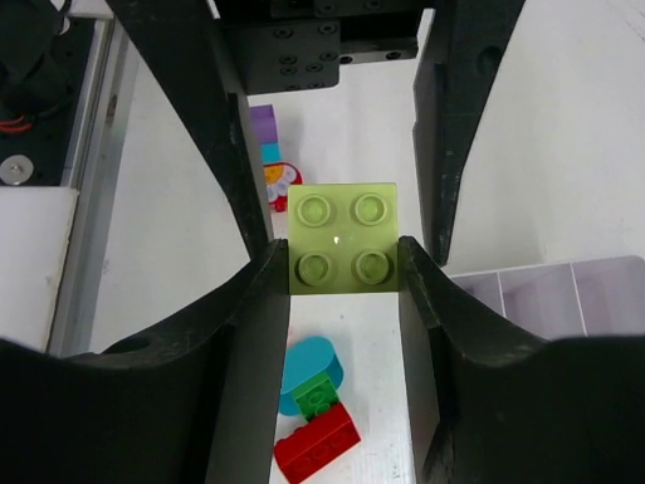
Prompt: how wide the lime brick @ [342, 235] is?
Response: 3.1 centimetres, roughly.

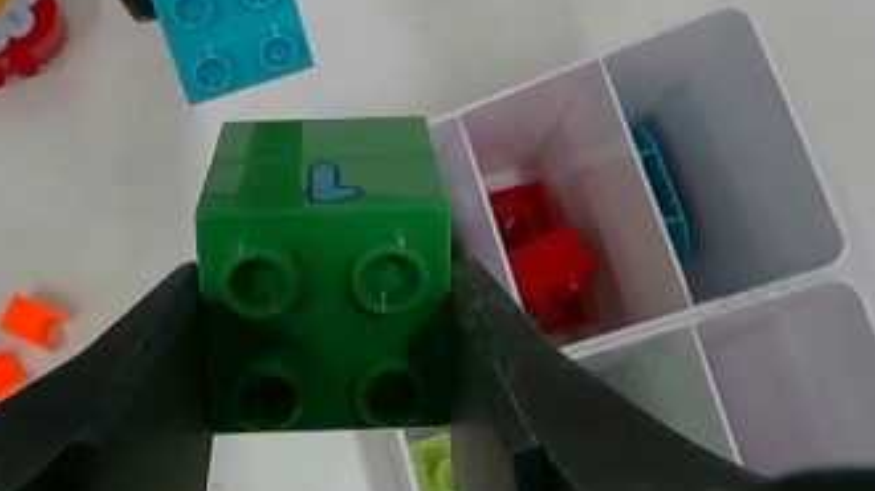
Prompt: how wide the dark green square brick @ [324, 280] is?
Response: 3.2 centimetres, roughly.

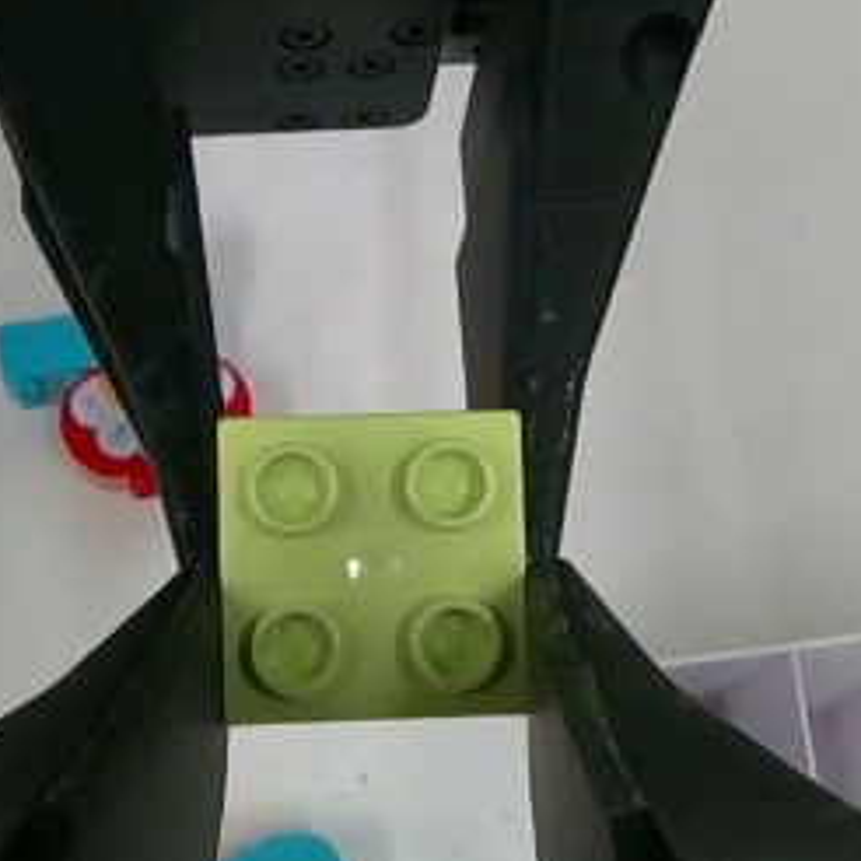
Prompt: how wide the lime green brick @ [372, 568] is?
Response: 3.1 centimetres, roughly.

